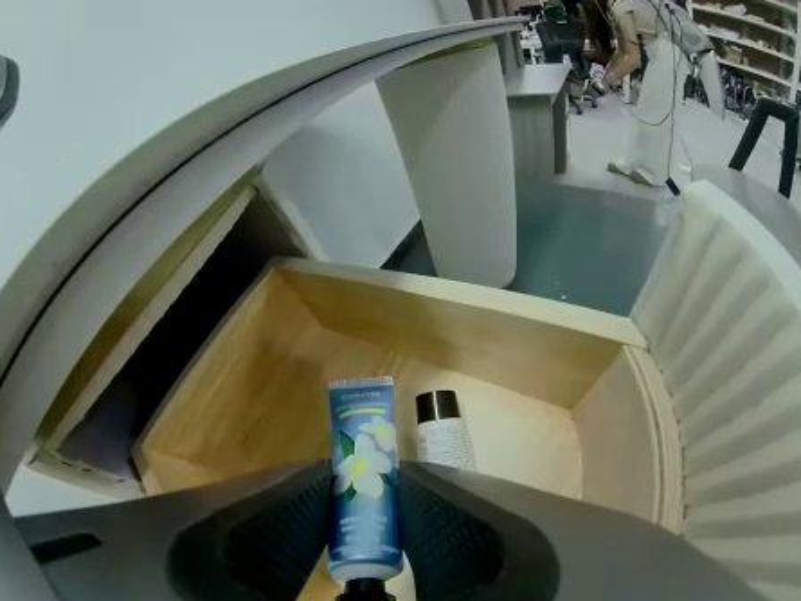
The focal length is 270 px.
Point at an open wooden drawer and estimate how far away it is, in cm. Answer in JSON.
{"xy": [443, 312], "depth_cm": 16.7}
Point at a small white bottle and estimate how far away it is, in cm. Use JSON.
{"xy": [440, 432], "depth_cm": 17.6}
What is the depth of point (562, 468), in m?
0.16
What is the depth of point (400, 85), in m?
0.45
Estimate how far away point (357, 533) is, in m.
0.09
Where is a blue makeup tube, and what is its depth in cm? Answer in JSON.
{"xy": [362, 474], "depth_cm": 10.0}
